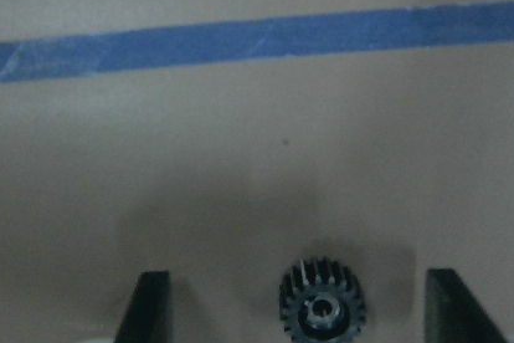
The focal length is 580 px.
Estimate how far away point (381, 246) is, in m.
0.152
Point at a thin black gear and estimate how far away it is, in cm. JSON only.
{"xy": [320, 302], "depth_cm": 15.0}
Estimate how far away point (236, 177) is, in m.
0.149
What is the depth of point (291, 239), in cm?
15.2
